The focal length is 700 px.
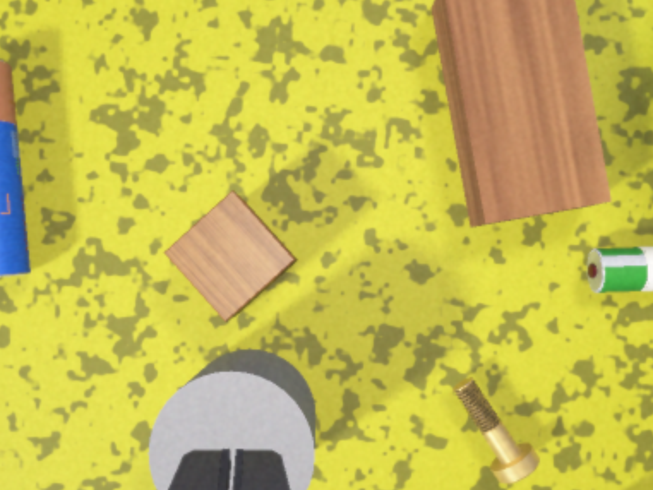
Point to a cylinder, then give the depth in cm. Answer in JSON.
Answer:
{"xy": [239, 418], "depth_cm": 18.7}

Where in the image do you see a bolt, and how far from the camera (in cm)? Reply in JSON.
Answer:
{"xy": [497, 436], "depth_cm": 22.6}

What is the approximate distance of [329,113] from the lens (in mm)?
240

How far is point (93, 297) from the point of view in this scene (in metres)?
0.238

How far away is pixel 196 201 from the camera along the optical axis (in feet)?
0.784

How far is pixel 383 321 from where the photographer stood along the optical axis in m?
0.238

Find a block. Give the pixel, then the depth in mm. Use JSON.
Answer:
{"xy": [230, 256], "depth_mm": 210}

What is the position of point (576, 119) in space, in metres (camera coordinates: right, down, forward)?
(0.075, -0.038, 0.219)

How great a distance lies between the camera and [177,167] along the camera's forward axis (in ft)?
0.785

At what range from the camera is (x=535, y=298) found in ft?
0.784

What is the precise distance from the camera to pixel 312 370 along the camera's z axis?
23.8cm

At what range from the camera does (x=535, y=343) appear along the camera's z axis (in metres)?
0.239
